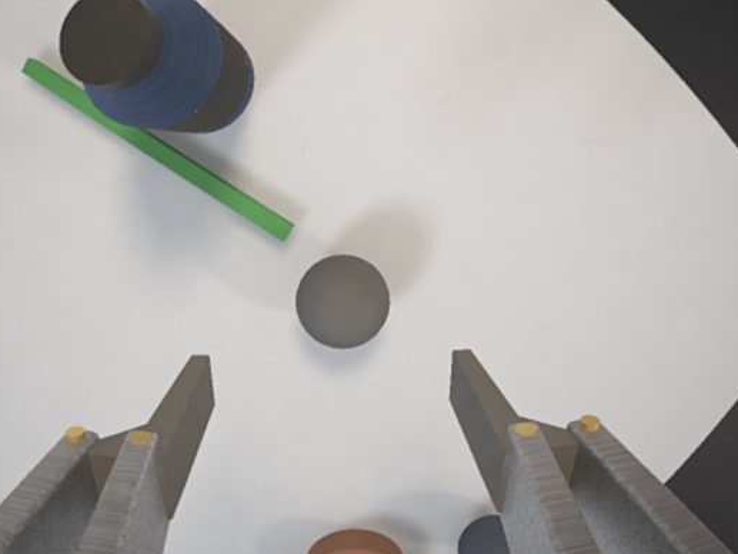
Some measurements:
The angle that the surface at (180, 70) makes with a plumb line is 30°.
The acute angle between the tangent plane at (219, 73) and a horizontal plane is 89°.
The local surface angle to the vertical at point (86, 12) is 90°.
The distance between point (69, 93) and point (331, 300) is 166 mm.
